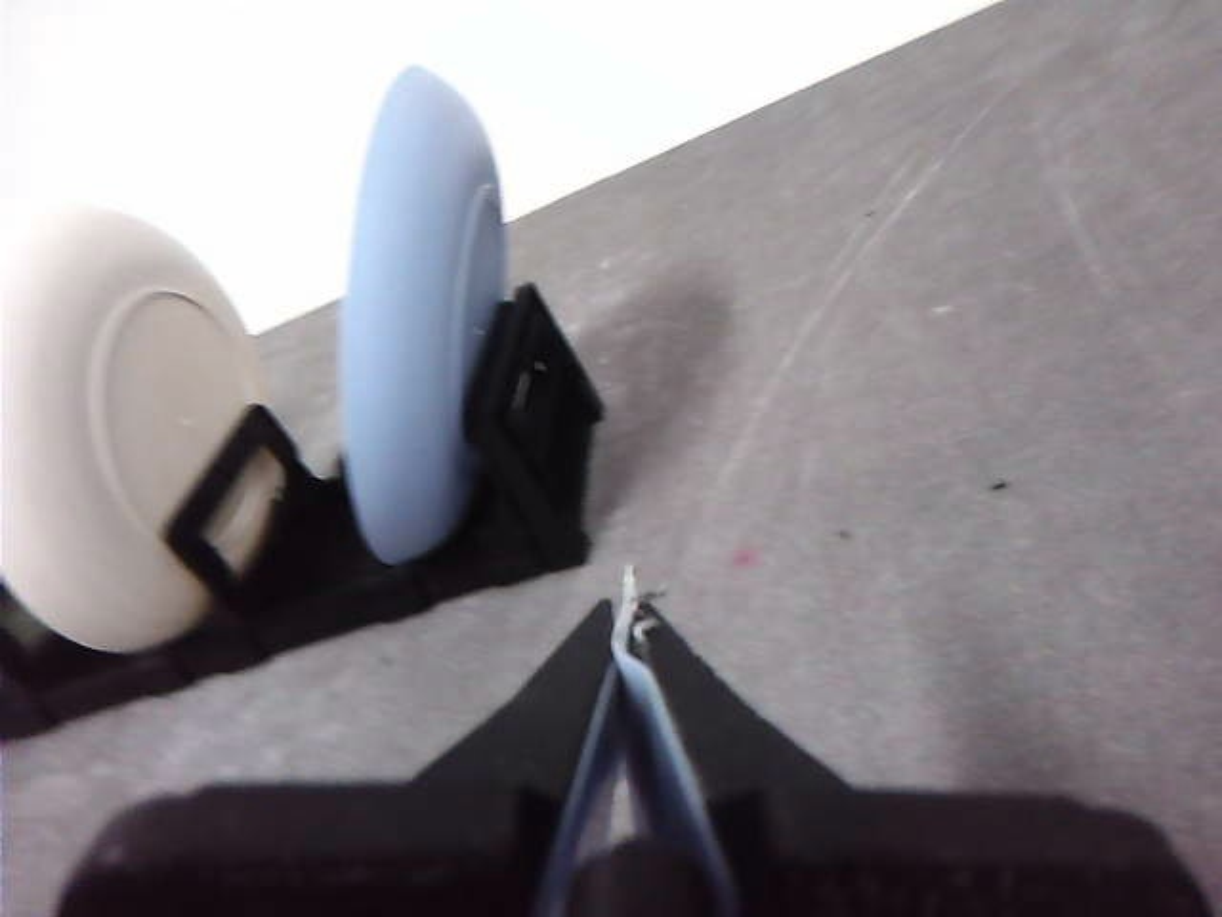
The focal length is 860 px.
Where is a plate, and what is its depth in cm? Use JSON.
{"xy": [426, 277], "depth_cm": 29.0}
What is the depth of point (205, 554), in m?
0.398
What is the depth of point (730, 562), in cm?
31.9
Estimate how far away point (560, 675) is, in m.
0.101
